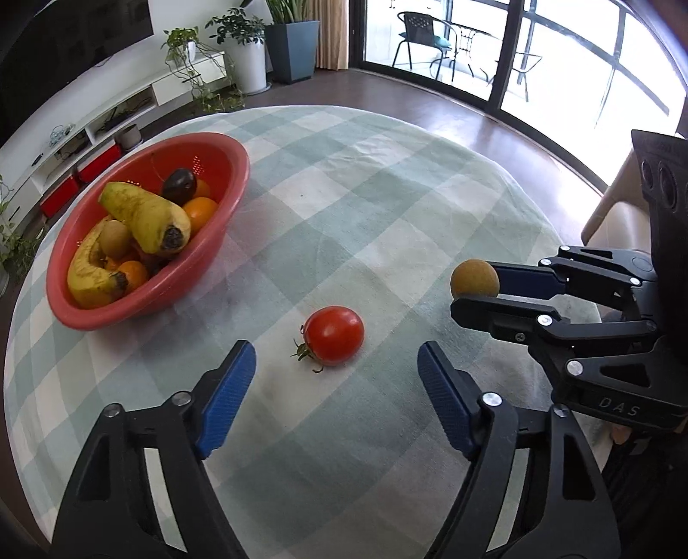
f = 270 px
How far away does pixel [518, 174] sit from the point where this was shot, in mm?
1203 millimeters.
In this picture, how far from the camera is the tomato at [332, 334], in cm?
14.2 centimeters.
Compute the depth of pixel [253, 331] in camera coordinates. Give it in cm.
17.1 centimeters.
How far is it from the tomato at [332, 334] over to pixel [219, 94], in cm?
223.1 centimeters.
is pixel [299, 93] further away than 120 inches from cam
Nope.
